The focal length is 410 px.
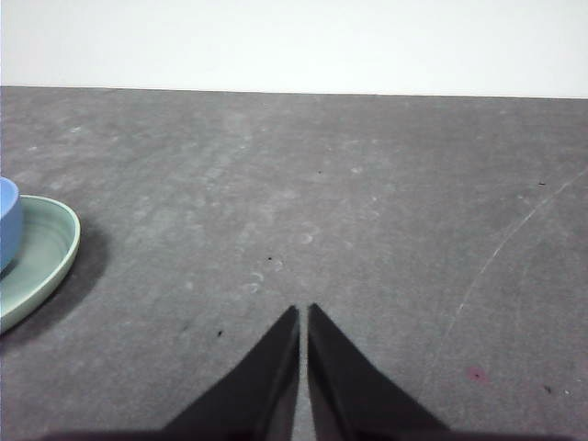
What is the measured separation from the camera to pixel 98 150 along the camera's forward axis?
1.755 feet

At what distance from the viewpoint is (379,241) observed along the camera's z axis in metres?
0.35

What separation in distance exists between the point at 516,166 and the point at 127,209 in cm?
41.4

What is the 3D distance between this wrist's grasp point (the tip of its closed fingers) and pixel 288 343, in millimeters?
27

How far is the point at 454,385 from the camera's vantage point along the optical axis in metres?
0.24

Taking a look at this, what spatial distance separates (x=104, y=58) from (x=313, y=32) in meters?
0.38

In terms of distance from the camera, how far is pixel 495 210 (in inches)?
15.19

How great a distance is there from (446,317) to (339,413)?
22.6 cm

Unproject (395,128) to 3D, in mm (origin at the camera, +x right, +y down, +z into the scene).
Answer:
(128, -124, 564)

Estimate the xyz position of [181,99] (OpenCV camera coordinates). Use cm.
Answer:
(-20.3, -20.3, 70.3)

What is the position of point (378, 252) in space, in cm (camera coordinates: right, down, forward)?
(6.3, 2.7, 34.1)

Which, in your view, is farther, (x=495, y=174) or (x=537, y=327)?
(x=495, y=174)

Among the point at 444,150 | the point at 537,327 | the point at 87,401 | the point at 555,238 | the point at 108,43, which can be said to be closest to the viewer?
the point at 87,401

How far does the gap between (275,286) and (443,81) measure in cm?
50.5

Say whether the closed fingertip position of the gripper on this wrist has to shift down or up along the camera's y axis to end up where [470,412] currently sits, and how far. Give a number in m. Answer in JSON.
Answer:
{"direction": "down", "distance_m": 0.074}

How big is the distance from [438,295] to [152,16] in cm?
64.8

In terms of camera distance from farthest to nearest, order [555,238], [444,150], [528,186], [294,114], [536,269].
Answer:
1. [294,114]
2. [444,150]
3. [528,186]
4. [555,238]
5. [536,269]

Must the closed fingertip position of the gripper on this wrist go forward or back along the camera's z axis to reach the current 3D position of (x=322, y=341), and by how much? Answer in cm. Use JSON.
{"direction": "back", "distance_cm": 2.7}

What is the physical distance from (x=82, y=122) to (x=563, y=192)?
0.63m

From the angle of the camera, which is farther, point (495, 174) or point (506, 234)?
point (495, 174)

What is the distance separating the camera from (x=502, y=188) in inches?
16.54

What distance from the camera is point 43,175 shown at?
1.575 ft

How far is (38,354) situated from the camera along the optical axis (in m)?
0.26

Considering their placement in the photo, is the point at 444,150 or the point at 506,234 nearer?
the point at 506,234

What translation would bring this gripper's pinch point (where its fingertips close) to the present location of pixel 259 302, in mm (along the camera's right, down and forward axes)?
(-31, 30, 171)

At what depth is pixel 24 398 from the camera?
0.24 metres

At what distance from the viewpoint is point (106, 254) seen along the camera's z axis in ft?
1.14
